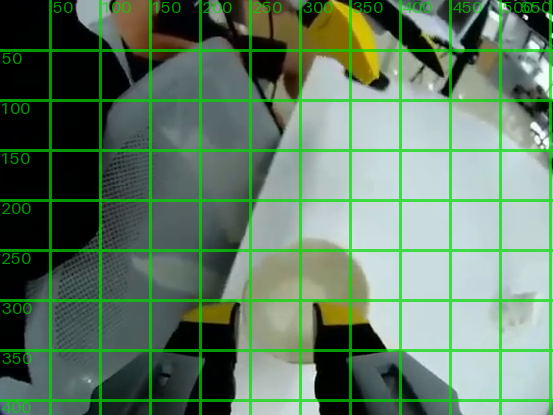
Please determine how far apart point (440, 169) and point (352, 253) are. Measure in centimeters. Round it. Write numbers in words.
Twenty-two centimetres
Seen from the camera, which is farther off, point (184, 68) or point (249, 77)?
Point (249, 77)
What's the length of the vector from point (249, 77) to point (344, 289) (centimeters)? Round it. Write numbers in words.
Twenty-five centimetres
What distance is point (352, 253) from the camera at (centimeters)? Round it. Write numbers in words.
Twenty-three centimetres
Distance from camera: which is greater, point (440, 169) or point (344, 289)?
Point (440, 169)
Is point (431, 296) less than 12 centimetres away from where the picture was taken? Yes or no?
No
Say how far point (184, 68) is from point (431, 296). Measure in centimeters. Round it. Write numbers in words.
Thirty-seven centimetres
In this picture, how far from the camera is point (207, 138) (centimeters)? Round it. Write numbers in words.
Twenty-two centimetres
